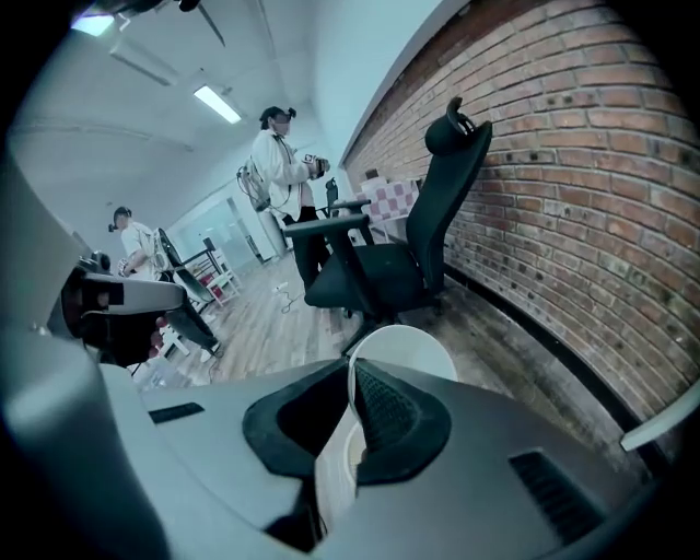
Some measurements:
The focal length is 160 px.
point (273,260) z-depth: 3.70 meters
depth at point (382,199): 1.06 meters
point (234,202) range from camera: 3.28 meters
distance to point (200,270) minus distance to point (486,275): 1.74 meters
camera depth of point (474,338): 0.70 meters
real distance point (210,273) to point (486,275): 4.35 meters
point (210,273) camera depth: 2.90 meters
